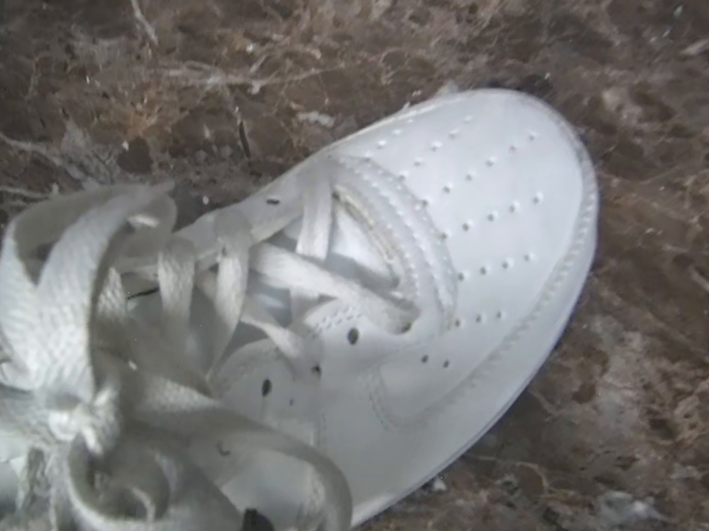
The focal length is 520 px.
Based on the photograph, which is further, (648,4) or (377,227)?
(648,4)

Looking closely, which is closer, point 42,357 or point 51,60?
point 42,357

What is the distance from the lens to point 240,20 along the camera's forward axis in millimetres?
233

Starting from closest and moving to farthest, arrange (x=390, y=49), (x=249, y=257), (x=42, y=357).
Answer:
(x=42, y=357)
(x=249, y=257)
(x=390, y=49)

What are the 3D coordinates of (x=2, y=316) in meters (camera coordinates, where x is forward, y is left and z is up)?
(0.079, 0.061, -0.009)

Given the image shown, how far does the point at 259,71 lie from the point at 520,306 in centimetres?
14.3

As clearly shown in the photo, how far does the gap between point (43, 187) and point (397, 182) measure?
0.160 m

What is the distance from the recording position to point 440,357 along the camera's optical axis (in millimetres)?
154

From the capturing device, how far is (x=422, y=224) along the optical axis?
15.0 centimetres

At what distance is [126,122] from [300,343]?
0.474 ft

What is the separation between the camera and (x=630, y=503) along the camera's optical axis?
0.195 m

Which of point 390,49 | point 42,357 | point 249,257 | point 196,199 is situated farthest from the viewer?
point 390,49

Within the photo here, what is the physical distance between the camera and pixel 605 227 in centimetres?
21.8

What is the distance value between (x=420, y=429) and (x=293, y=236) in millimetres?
63

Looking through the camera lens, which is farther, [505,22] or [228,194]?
[505,22]

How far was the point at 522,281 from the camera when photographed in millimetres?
162

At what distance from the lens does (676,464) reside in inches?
7.83

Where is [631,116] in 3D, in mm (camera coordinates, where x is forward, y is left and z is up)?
(230, -102, 54)

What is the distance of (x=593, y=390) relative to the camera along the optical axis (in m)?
0.203

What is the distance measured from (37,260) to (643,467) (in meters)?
0.195

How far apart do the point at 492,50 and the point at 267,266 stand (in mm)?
156

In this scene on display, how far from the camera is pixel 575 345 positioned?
206mm

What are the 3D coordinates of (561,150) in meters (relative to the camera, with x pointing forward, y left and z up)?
(0.168, -0.057, 0.032)
